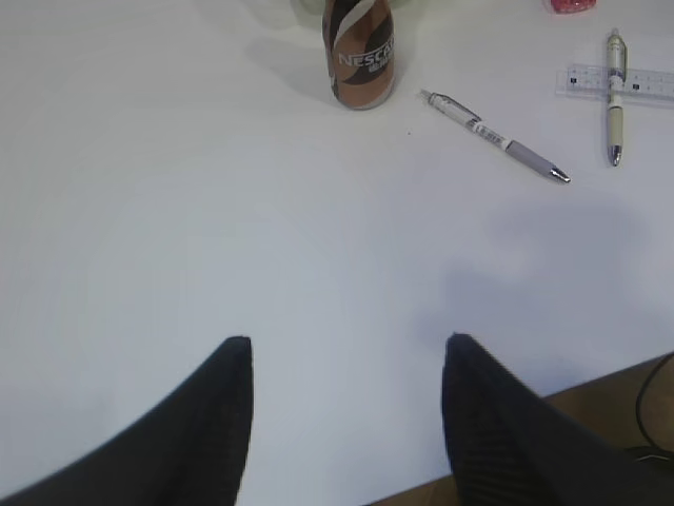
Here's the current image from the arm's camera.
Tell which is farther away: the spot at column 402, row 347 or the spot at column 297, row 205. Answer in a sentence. The more distant is the spot at column 297, row 205.
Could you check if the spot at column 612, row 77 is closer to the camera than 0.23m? No.
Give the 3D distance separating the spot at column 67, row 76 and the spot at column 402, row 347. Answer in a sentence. It's about 0.430m.
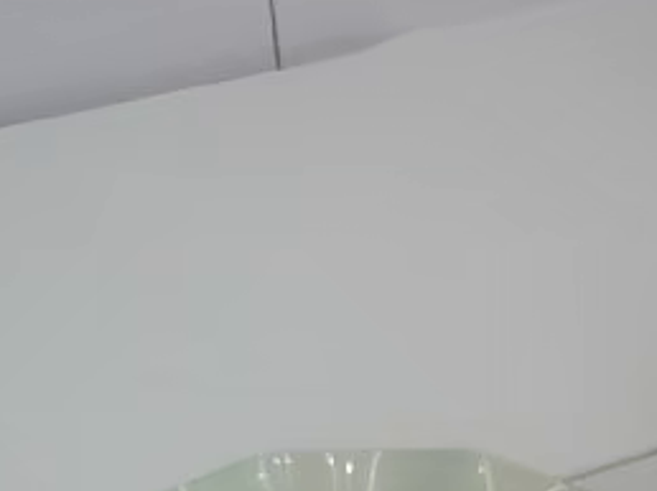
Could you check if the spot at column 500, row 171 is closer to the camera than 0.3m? No.
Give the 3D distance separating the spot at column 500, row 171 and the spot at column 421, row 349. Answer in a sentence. It's about 0.211m.
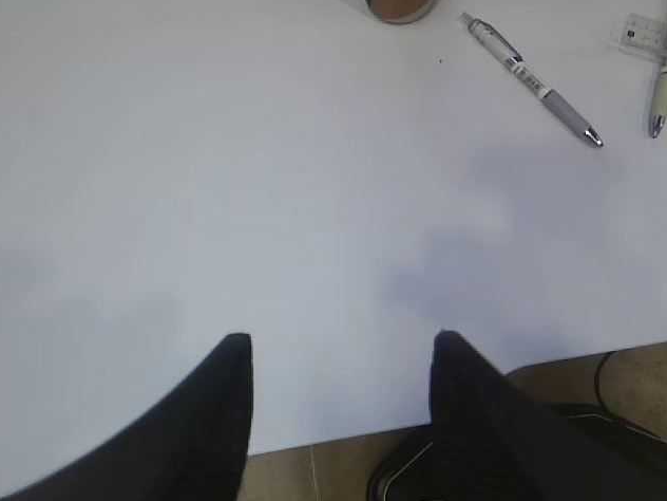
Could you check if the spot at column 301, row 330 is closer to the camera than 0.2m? No.
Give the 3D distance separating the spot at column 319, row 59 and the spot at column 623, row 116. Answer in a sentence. It's about 0.232m.
